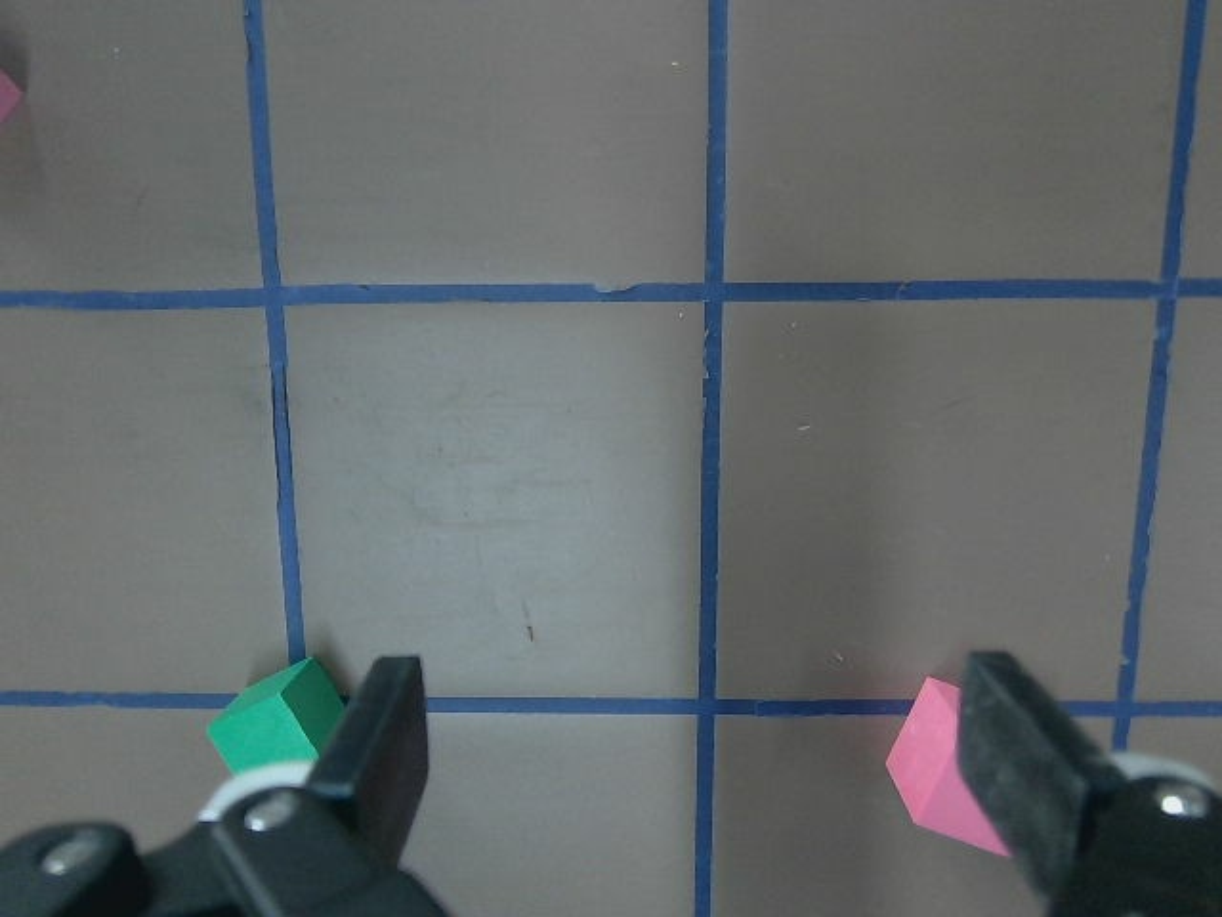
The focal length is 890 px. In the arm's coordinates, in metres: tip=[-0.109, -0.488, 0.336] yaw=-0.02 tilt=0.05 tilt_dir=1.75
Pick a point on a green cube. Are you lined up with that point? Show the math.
Green cube: at (277, 711)
Going straight down, the gripper lands at: (668, 431)
Error right in the picture ≈ -0.209 m
Error up in the picture ≈ -0.141 m
Picture right, in the arm's axes = (cos(yaw), sin(yaw)) = (cos(-0.02), sin(-0.02)) = (1.000, -0.020)
Picture up, in the arm's axes = (-sin(yaw), cos(yaw)) = (0.020, 1.000)
Move = error right · picture right + error up · picture up = -0.209 · (1.000, -0.020) + (-0.141) · (0.020, 1.000) = (-0.212, -0.137) m
Target = tip + move = (-0.109, -0.488) + (-0.212, -0.137) = (-0.321, -0.625) m
Distance to move = √((-0.212)² + (-0.137)²) = 0.252 m
Lined up (within 0.02 m)? 0.252 ≥ 0.02, so no
